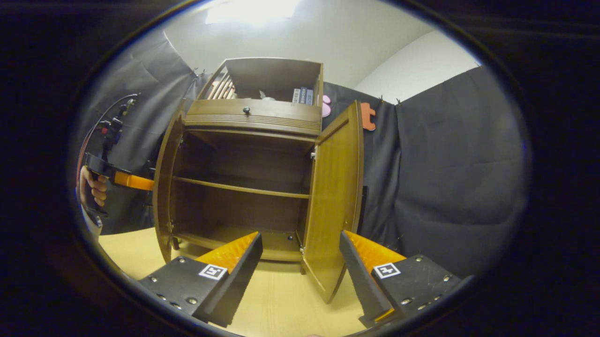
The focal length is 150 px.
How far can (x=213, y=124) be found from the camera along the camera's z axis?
0.480 metres

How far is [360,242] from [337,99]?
3.939ft

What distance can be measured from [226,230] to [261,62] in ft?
3.624

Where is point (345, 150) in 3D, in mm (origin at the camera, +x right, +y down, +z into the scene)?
(88, -48, 282)

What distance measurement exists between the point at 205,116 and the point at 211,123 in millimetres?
63

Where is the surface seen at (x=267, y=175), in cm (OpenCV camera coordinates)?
(-18.2, 1.9, 80.4)

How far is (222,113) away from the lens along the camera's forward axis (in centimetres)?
49.7

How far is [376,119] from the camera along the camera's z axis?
106.7 cm

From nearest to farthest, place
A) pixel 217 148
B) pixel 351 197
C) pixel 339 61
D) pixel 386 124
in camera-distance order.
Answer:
pixel 351 197 < pixel 217 148 < pixel 386 124 < pixel 339 61

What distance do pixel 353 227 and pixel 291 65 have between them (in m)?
0.958

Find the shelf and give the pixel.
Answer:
(239, 188)

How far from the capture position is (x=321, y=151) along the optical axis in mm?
472

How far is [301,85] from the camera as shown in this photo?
0.879m

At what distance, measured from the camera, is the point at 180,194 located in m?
0.471

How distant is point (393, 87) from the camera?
1234 mm

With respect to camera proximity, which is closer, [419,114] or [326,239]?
[326,239]

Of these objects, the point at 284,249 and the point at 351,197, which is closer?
the point at 351,197

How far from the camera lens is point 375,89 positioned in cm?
159.4
